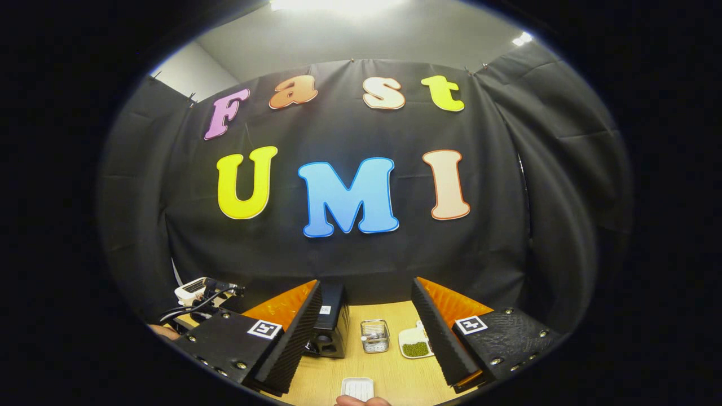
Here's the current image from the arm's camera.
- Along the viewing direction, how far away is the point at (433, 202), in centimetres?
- Around 65.1 cm.
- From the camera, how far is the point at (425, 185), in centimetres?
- Around 65.3 cm.
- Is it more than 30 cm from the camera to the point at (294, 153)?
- Yes.
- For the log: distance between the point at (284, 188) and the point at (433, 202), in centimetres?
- Around 57.2 cm.
